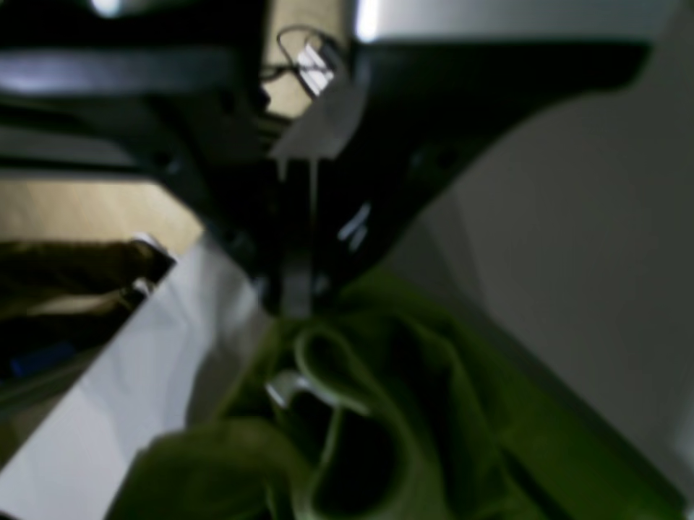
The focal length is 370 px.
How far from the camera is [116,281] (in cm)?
104.1

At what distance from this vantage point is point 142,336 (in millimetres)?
249

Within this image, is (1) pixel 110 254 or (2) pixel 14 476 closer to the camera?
(2) pixel 14 476

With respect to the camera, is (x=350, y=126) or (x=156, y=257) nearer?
(x=350, y=126)

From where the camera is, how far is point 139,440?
0.853ft

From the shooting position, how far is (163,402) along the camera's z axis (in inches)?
9.68

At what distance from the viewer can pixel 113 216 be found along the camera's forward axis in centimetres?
136.4

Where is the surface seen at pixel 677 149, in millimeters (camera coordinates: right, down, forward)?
(103, -35, 132)

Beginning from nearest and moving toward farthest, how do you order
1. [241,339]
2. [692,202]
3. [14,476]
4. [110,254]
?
[692,202] < [241,339] < [14,476] < [110,254]

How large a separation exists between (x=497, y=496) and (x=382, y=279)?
81 mm

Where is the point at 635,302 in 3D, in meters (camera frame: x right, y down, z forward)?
(0.095, 0.014, 0.141)

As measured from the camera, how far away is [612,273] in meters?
0.14

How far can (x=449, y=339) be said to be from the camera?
0.475 feet

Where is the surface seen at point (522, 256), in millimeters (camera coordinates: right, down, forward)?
(66, -1, 152)

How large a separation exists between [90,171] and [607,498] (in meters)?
0.30

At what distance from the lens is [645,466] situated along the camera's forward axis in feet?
0.47

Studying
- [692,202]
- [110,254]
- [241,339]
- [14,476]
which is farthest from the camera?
[110,254]

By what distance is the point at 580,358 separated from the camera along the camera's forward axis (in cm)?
14.9

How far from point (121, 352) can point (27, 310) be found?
83.8 centimetres

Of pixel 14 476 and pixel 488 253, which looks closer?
pixel 488 253

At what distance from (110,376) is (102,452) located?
6.3 cm

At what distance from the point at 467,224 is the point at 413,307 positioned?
0.133ft

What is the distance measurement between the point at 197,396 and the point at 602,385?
208mm
